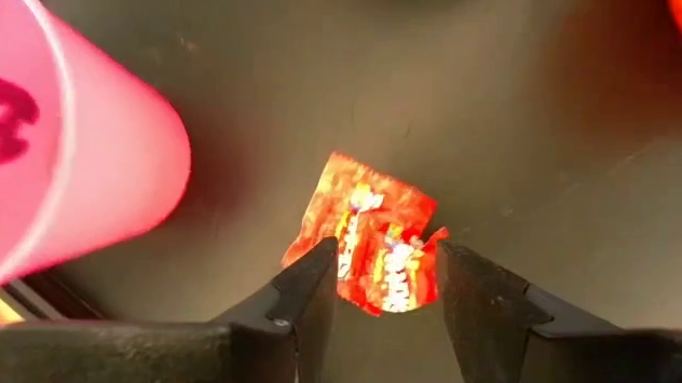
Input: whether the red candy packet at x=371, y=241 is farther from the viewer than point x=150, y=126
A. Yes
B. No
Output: A
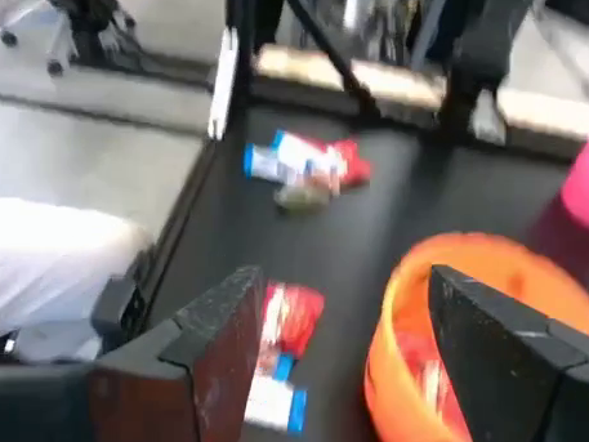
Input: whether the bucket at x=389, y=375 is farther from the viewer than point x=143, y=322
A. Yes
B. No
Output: B
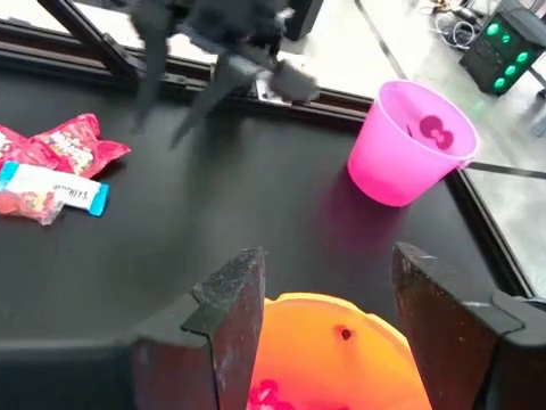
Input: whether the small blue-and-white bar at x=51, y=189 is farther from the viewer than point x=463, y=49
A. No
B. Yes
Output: A
